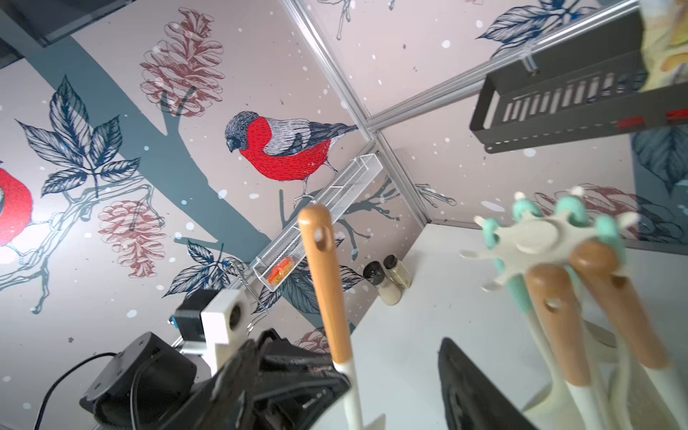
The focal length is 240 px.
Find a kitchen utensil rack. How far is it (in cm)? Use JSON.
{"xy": [572, 97], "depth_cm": 35.8}
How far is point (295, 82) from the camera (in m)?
0.694
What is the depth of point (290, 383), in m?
0.198
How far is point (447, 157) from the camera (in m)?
0.715
